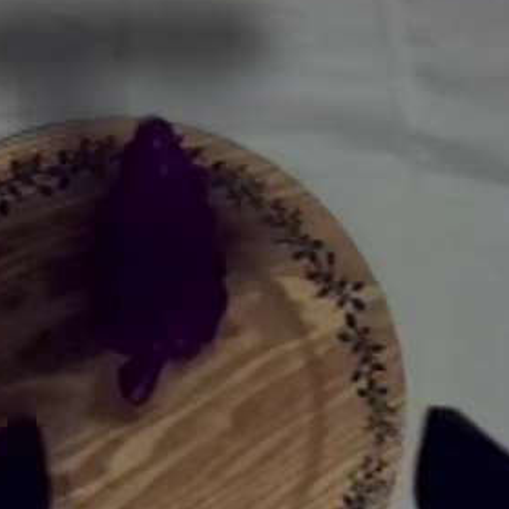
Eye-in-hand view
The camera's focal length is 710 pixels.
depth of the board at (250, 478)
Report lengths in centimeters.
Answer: 36.7 cm
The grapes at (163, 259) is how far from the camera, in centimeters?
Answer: 31.0 cm
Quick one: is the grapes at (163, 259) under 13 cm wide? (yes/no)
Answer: yes
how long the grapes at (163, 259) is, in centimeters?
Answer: 11.3 cm
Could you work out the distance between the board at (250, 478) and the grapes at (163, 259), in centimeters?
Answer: 13.4 cm
